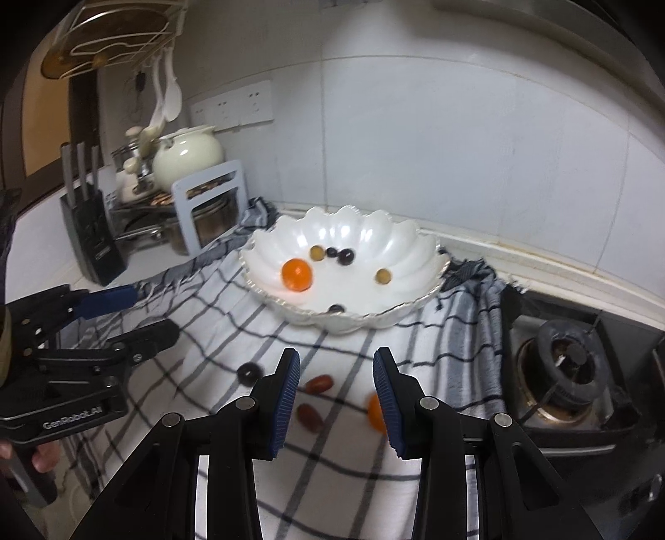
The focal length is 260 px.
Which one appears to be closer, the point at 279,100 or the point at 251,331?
the point at 251,331

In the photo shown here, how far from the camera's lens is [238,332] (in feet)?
1.010

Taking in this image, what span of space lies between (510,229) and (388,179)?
0.242 m

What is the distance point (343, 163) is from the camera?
0.435 m

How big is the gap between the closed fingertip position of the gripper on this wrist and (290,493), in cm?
14.3

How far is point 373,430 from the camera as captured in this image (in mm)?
205

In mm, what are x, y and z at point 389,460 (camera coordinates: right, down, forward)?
(46, 151, 180)

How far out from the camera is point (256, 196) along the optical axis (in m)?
0.547

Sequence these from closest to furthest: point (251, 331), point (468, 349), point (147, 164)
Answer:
point (468, 349) < point (251, 331) < point (147, 164)

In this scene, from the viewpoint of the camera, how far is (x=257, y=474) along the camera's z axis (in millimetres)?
169

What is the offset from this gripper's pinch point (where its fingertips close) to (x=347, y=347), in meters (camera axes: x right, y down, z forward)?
(0.012, 0.034, 0.160)

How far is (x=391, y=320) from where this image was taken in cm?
27.0

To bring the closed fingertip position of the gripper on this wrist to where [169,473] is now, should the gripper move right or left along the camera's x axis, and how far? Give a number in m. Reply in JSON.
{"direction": "left", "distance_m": 0.044}

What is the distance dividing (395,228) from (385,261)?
63 mm

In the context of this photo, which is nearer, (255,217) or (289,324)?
(289,324)

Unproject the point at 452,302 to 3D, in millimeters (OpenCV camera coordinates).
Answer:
(159, 23, 327)

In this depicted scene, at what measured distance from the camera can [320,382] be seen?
0.238 metres

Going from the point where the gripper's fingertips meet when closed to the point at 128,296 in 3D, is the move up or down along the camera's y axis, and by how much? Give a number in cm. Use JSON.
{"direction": "up", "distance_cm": 2.8}

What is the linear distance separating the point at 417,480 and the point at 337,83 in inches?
21.70

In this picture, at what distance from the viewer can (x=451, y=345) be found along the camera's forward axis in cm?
26.5

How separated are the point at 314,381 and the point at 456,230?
14.25 inches

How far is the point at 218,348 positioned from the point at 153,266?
332 mm

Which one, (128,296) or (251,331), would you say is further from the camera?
(251,331)

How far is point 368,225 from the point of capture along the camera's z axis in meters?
0.449

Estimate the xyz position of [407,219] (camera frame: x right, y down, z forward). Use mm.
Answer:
(131, -123, 454)

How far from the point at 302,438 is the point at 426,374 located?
0.470 ft

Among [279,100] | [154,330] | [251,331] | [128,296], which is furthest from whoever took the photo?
[279,100]
